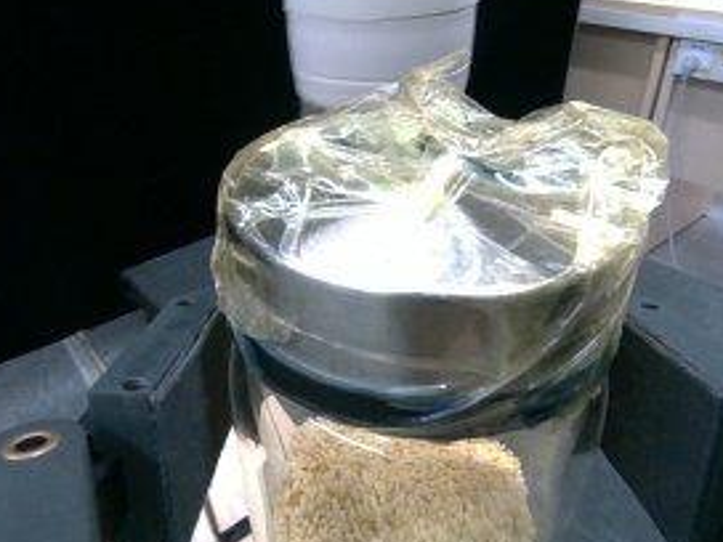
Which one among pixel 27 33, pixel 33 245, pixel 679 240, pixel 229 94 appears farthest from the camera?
pixel 679 240

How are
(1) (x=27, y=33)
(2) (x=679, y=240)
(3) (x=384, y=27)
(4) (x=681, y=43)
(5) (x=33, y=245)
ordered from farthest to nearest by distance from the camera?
(2) (x=679, y=240) > (4) (x=681, y=43) > (5) (x=33, y=245) > (1) (x=27, y=33) > (3) (x=384, y=27)

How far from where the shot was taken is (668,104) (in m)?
1.522

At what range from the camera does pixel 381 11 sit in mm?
155

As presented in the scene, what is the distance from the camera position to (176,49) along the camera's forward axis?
1179 millimetres

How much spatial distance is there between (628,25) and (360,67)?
1.614 metres

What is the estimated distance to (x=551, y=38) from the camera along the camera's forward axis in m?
1.275

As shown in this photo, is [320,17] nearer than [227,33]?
Yes

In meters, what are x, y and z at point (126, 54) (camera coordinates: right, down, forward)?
(-0.456, -0.420, 1.123)

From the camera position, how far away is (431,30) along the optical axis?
16.1cm

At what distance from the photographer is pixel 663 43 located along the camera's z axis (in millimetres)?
1461

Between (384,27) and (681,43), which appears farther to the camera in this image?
(681,43)

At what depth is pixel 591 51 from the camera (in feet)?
5.348

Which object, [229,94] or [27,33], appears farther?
[229,94]

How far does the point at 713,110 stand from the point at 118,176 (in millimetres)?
1423

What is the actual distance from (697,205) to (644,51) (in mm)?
696

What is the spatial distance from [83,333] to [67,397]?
199mm

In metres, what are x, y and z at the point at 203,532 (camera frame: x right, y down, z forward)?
(-0.112, 0.186, 0.404)

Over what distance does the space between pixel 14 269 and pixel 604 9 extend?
156.2 cm

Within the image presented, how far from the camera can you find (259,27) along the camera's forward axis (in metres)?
1.269

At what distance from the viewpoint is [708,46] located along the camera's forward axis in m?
1.377

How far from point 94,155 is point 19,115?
0.502 feet

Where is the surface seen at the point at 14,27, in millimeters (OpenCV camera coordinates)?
(-597, -418, 993)
